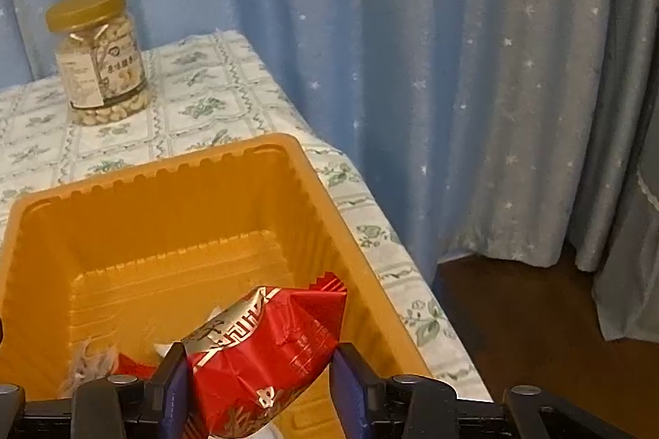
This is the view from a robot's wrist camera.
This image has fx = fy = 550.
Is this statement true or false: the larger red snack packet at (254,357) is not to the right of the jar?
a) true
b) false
b)
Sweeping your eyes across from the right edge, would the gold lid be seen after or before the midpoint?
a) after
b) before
a)
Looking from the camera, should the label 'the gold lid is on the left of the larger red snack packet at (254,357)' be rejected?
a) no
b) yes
a)
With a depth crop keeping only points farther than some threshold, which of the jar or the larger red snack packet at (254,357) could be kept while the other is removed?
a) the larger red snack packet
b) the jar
b)
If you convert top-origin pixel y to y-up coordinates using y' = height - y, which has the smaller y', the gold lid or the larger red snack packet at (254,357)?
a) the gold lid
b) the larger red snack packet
b)
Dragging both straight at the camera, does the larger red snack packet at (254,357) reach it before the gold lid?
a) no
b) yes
b)
